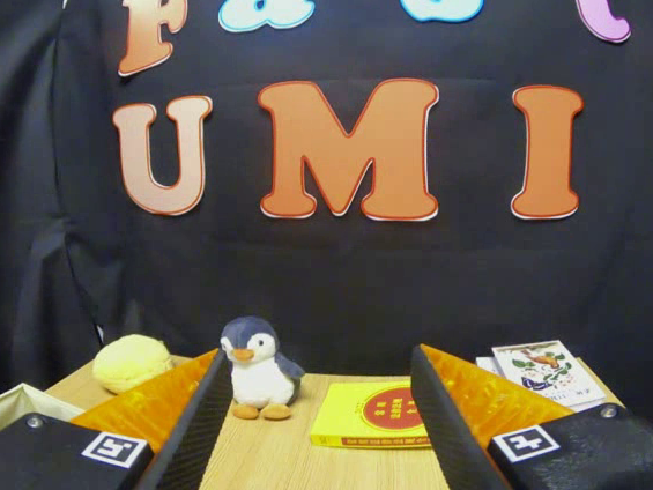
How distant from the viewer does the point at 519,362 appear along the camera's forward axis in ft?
2.02

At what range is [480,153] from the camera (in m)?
0.67

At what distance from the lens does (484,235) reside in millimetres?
708

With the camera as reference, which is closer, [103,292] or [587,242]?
[587,242]

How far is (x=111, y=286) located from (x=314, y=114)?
33.45 inches

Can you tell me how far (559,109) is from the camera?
0.60 metres

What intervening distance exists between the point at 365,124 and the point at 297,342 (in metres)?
0.58

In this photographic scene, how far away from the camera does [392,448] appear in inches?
21.13

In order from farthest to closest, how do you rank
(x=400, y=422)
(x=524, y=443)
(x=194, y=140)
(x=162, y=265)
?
(x=162, y=265)
(x=194, y=140)
(x=400, y=422)
(x=524, y=443)

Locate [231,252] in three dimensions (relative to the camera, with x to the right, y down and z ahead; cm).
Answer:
(-21.7, 2.3, 85.5)

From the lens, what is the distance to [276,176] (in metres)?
0.78

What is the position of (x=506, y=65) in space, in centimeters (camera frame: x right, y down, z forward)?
(36.0, -39.2, 60.4)

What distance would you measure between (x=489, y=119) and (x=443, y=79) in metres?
0.13

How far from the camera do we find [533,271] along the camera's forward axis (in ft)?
2.31

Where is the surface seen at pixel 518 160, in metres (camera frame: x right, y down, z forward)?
(0.374, -0.178, 0.651)

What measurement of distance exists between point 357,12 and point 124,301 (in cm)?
111.3

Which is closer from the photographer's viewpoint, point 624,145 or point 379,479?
point 379,479

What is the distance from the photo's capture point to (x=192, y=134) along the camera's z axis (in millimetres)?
801

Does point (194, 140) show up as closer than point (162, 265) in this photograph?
Yes

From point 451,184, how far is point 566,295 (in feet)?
1.27

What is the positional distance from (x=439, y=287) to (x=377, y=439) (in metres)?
0.38

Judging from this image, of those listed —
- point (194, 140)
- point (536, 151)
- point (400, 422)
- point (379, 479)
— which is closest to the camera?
point (379, 479)

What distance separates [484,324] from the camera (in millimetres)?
759
